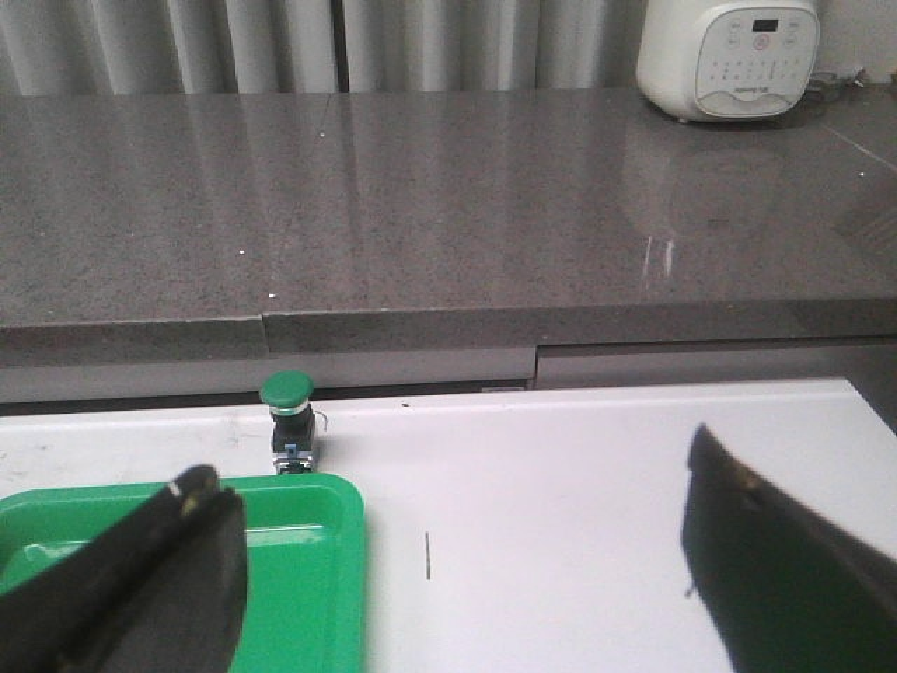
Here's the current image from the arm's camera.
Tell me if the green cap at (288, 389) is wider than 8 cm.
no
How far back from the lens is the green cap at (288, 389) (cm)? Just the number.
50.8
